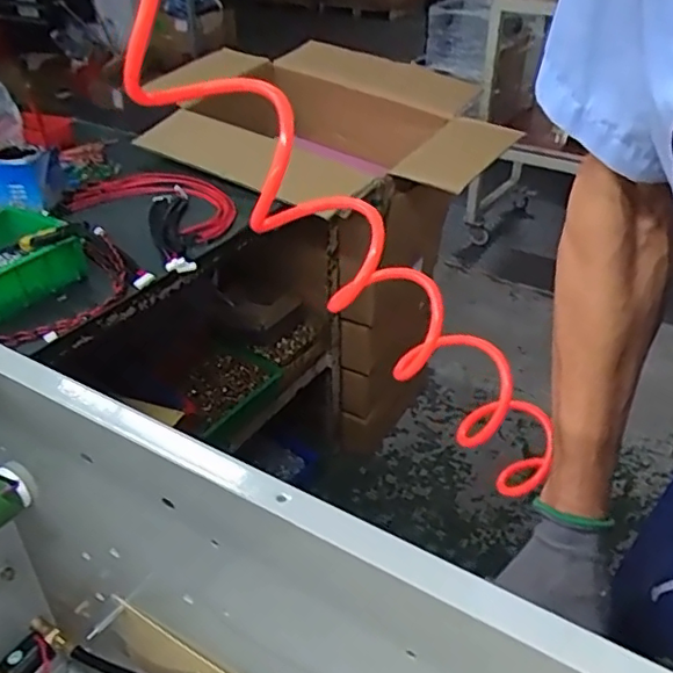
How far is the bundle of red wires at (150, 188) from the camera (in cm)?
122.9
